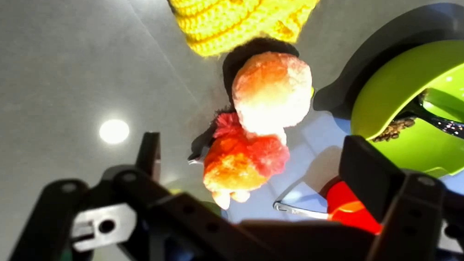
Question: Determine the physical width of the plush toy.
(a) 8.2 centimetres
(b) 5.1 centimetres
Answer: a

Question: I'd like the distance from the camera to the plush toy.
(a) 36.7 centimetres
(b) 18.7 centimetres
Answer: a

